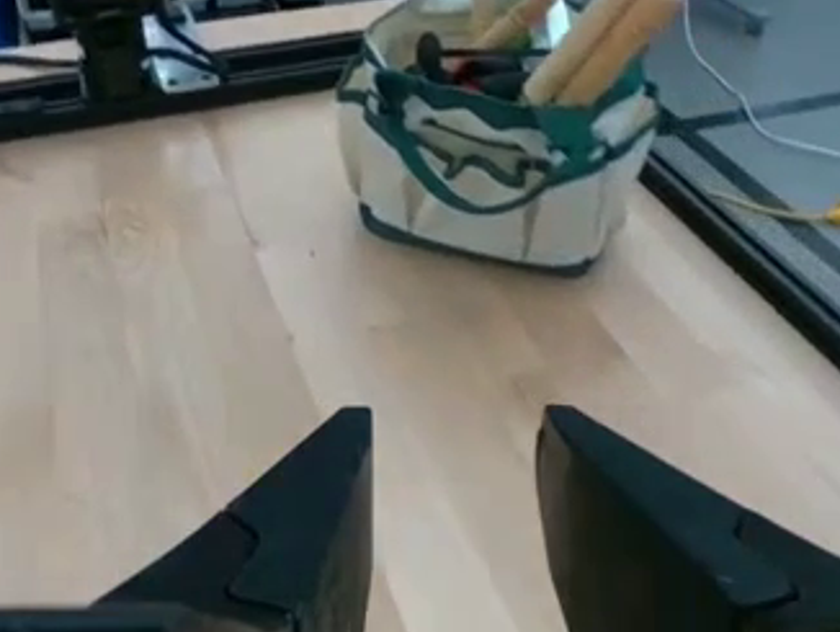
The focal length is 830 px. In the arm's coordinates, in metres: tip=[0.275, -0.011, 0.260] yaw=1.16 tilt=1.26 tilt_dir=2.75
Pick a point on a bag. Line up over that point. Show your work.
Bag: at (488, 176)
Spot straight below the gripper: below the image
Gap right in the image ≈ 0.049 m
Gap up in the image ≈ 0.346 m
Image right, in the arm's axes = (cos(yaw), sin(yaw)) = (cos(1.16), sin(1.16)) = (0.399, 0.917)
Image up, in the arm's axes = (-sin(yaw), cos(yaw)) = (-0.917, 0.399)
Move = gap right · image right + gap up · image up = 0.049 · (0.399, 0.917) + 0.346 · (-0.917, 0.399) = (-0.298, 0.183) m
New position = tip + move = (0.275, -0.011) + (-0.298, 0.183) = (-0.023, 0.172) m
Length of the move = √((-0.298)² + 0.183²) = 0.350 m
Already lined up (within 0.02 m)? 0.350 ≥ 0.02, so no
